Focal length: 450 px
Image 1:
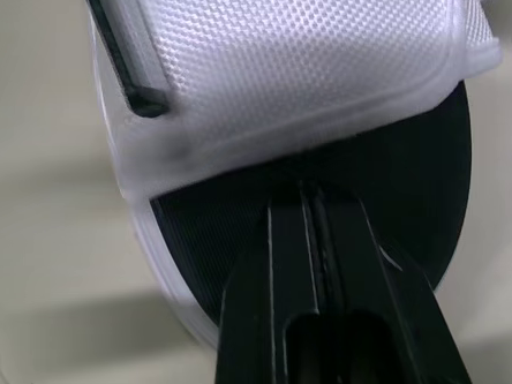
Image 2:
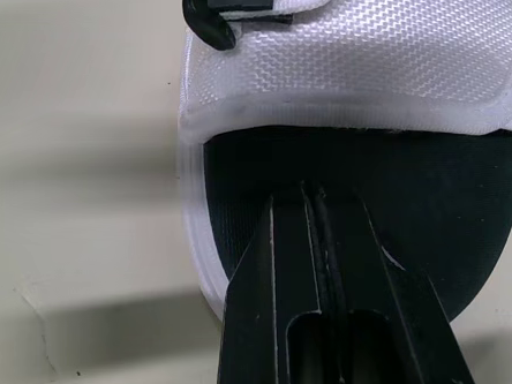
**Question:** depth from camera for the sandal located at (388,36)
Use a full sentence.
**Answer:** Looking through the camera, the sandal located at (388,36) is about 3.4in away.

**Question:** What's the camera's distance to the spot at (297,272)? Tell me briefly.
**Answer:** The spot at (297,272) appears at a camera distance of 2.6in.

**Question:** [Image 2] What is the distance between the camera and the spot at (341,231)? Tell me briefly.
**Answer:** The camera is separated from the spot at (341,231) by 2.9in.

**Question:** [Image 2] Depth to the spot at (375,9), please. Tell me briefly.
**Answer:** The camera is separated from the spot at (375,9) by 3.4in.

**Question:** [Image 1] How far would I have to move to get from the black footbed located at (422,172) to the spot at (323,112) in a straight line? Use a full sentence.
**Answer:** The spot at (323,112) lies at a distance from the black footbed located at (422,172) of about 1.2in.

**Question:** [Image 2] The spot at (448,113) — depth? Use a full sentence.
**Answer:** Relative to the camera, the spot at (448,113) sits at a depth of 3.5in.

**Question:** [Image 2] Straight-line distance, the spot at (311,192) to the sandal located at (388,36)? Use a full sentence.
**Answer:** Measured in 3D, the distance from the spot at (311,192) to the sandal located at (388,36) is 1.4in.

